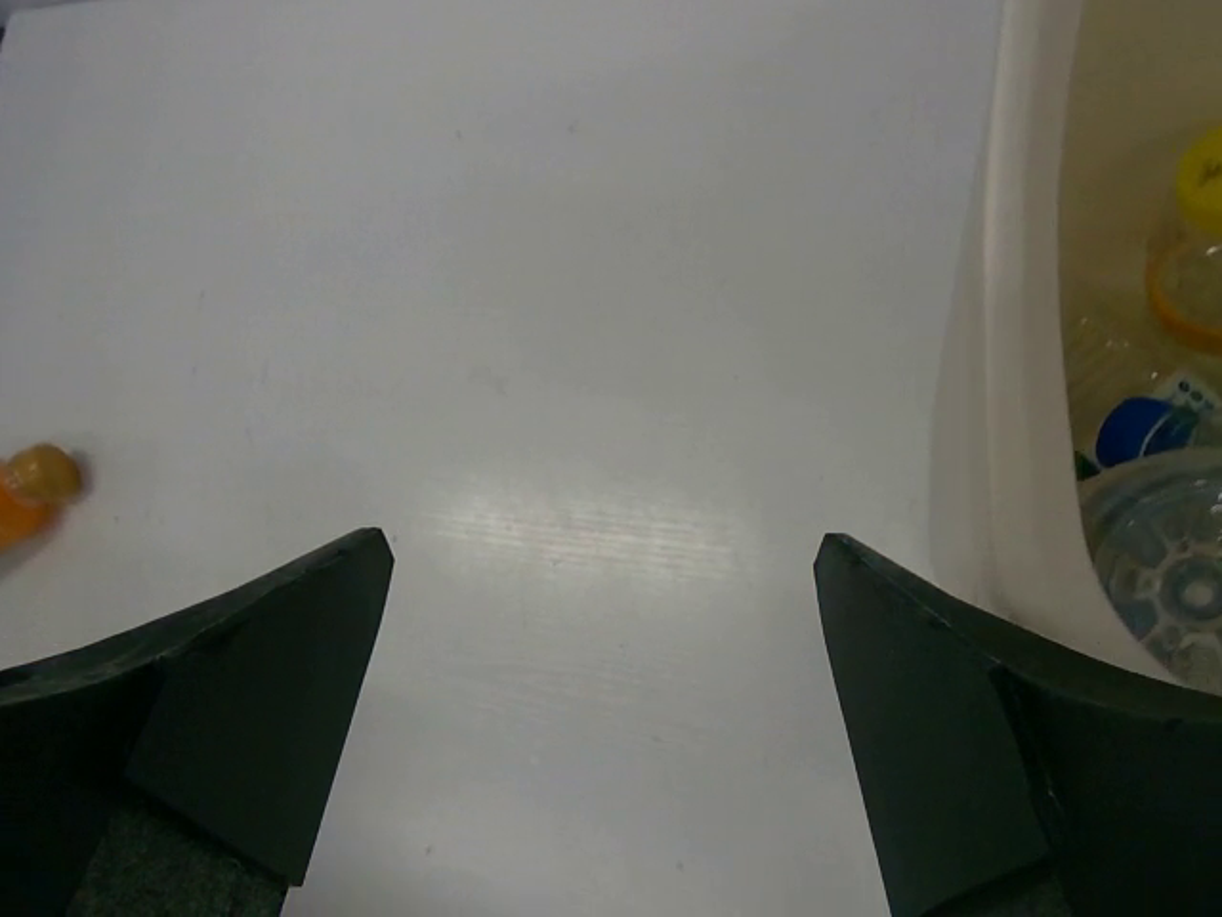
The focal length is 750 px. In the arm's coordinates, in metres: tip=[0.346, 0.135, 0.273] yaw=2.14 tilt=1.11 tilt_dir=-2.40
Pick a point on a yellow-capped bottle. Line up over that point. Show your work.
Yellow-capped bottle: at (1188, 239)
Going straight down, the gripper lands at: (778, 588)
Gap right in the image ≈ 0.160 m
Gap up in the image ≈ 0.115 m
Image right, in the arm's axes = (cos(yaw), sin(yaw)) = (cos(2.14), sin(2.14)) = (-0.539, 0.842)
Image up, in the arm's axes = (-sin(yaw), cos(yaw)) = (-0.842, -0.539)
Move = gap right × image right + gap up × image up = 0.160 × (-0.539, 0.842) + 0.115 × (-0.842, -0.539) = (-0.183, 0.073) m
Goal = tip + move = (0.346, 0.135) + (-0.183, 0.073) = (0.163, 0.208) m
Length of the move = √((-0.183)² + 0.073²) = 0.197 m
Lined up already (within 0.02 m)? 0.197 ≥ 0.02, so no
